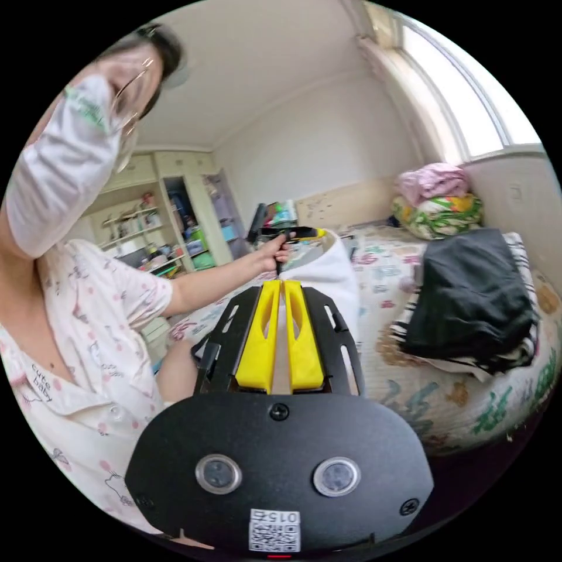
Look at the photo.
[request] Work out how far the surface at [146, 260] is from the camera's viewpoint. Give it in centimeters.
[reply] Depth: 227.4 centimeters.
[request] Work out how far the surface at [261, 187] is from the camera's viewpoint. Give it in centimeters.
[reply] Depth: 300.1 centimeters.
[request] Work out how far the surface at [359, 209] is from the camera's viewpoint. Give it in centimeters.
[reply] Depth: 229.0 centimeters.
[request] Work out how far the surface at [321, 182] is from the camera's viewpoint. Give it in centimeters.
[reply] Depth: 247.1 centimeters.
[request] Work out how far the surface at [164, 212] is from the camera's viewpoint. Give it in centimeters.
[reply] Depth: 249.2 centimeters.
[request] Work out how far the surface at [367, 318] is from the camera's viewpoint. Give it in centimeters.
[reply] Depth: 51.5 centimeters.
